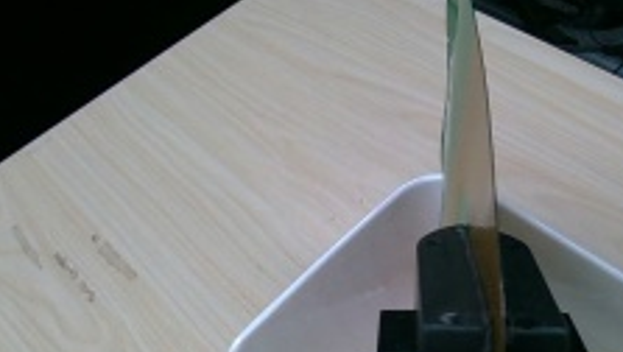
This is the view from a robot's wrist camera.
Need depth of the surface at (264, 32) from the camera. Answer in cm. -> 49.6 cm.
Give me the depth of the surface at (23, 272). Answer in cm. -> 40.4 cm.
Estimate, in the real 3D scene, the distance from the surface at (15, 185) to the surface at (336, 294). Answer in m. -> 0.290 m.
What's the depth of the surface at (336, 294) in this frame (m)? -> 0.260 m.
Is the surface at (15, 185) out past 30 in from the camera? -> No.
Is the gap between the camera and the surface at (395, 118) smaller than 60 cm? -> Yes.
